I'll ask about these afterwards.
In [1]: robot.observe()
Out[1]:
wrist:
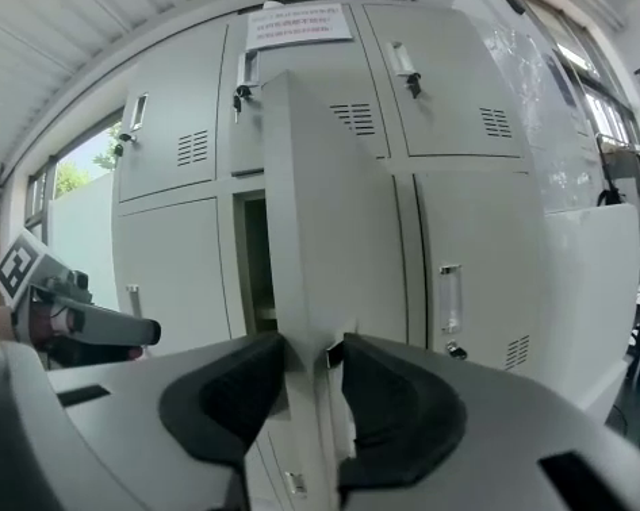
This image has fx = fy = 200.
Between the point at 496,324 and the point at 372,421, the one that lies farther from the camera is the point at 496,324.
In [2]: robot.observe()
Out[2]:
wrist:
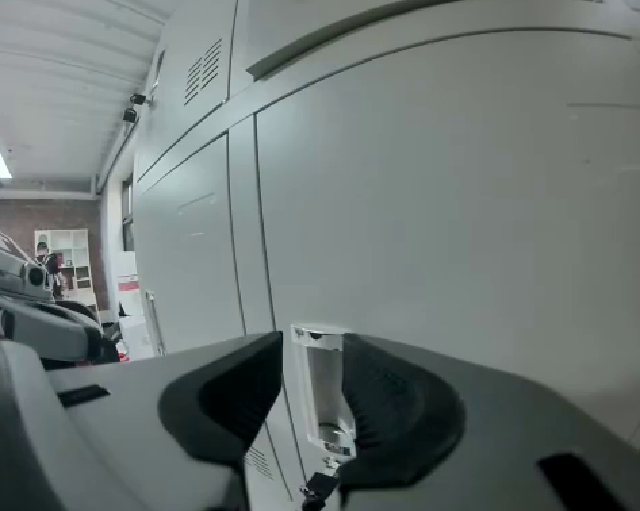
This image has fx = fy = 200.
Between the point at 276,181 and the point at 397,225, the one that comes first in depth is the point at 397,225.
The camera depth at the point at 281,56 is 10cm.
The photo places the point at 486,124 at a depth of 6cm.
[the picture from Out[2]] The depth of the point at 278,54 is 10cm.
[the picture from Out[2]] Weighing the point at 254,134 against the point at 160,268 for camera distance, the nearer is the point at 254,134.
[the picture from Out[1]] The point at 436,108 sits 28cm from the camera.
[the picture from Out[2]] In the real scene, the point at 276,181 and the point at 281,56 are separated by 9cm, point to point.
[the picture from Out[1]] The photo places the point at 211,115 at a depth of 30cm.
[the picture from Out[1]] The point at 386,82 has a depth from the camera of 28cm.
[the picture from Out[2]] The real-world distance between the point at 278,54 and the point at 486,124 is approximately 13cm.
